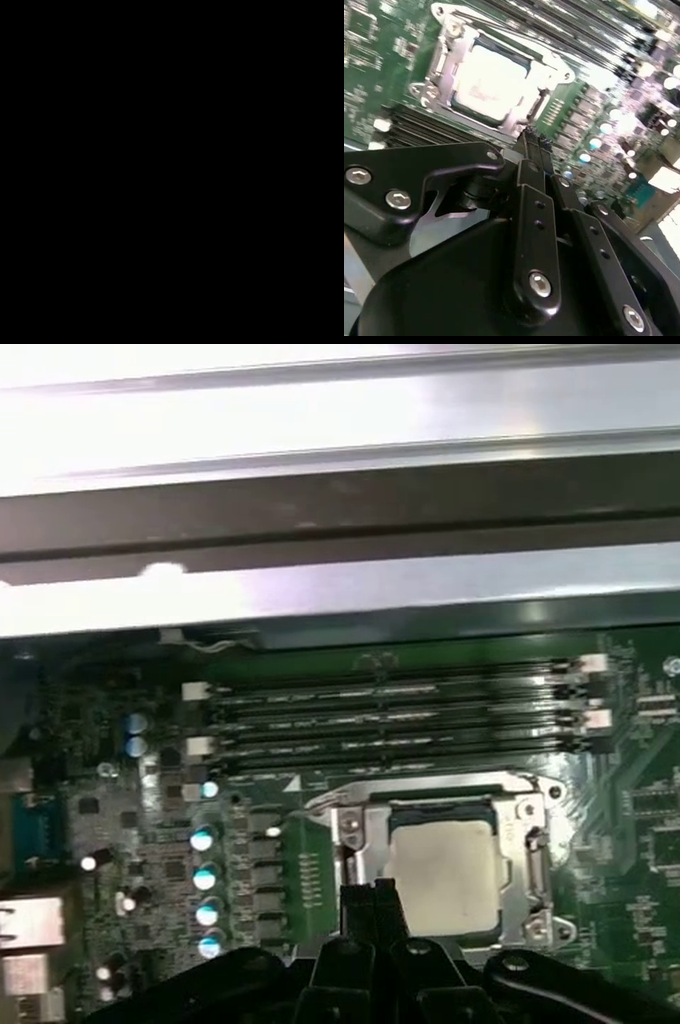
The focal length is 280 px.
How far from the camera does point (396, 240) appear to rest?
7.1 cm

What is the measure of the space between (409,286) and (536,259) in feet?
0.10

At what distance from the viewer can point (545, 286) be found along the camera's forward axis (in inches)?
2.48

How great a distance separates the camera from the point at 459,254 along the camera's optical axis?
69 millimetres

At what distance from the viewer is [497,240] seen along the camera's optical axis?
3.12 inches

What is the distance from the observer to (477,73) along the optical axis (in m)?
0.19

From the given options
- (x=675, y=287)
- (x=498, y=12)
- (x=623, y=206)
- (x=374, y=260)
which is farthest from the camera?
(x=623, y=206)

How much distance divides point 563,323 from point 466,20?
17.5cm

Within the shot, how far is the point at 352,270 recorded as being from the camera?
0.07 meters

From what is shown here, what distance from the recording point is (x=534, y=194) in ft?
0.32

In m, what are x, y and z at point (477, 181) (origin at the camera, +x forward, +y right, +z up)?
(0.105, -0.013, -0.005)

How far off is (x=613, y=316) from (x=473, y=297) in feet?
0.10

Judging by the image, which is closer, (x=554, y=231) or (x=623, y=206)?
(x=554, y=231)

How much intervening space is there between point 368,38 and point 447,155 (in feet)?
0.46

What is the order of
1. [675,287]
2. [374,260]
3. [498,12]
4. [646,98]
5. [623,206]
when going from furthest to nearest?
[623,206], [646,98], [498,12], [675,287], [374,260]

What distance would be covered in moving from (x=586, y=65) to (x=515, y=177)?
122 millimetres

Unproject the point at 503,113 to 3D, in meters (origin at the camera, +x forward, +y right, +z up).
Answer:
(0.203, -0.006, 0.040)

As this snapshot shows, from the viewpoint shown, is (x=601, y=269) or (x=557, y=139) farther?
(x=557, y=139)

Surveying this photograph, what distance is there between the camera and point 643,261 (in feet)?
0.31

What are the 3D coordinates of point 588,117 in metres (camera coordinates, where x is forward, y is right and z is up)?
(0.210, 0.058, 0.038)

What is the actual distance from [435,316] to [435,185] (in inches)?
1.76

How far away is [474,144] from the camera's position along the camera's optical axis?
113 mm
